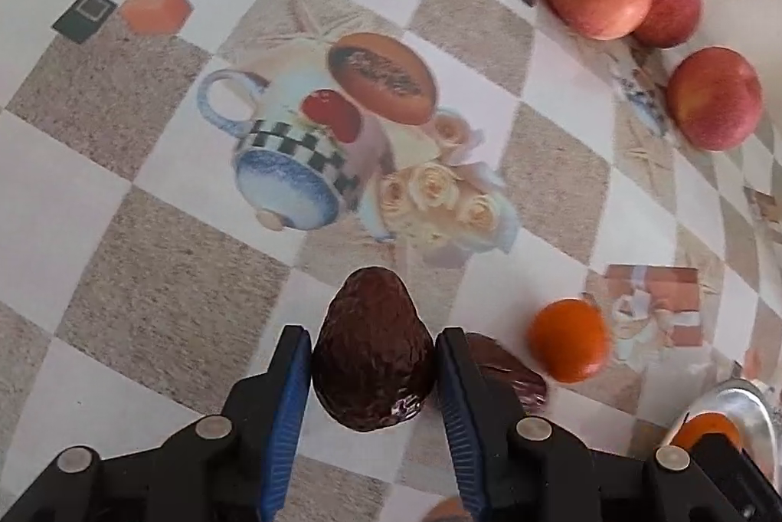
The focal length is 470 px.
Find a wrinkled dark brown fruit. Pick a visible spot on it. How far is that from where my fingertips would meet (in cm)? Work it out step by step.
Where the fingertips would meet: at (366, 336), depth ≈ 13.1 cm
Wrinkled dark brown fruit: at (374, 358), depth ≈ 10.4 cm
Ahead = object depth − fingertip depth = 10.4 − 13.1 = -2.7 cm
Right of the fingertips ≈ 0.2 cm
Down from the fingertips ≈ -0.2 cm
Distance = √(ahead² + right² + down²) = √((-2.7)² + 0.2² + (-0.2)²) = 2.7 cm
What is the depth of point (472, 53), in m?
0.212
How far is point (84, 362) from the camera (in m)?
0.126
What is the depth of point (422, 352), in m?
0.110
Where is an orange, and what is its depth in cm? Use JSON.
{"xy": [570, 340], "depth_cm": 16.1}
